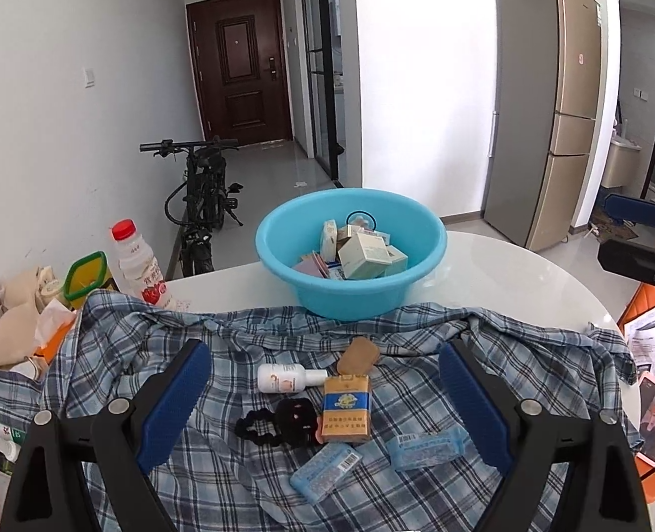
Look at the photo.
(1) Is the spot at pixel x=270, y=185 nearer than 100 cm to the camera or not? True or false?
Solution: false
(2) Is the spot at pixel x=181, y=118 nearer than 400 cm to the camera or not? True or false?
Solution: true
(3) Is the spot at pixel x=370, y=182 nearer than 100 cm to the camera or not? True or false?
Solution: false
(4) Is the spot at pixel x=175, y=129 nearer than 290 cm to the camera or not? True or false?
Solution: true
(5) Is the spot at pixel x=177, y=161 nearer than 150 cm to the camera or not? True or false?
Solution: false
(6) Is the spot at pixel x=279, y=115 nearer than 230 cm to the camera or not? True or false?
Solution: false
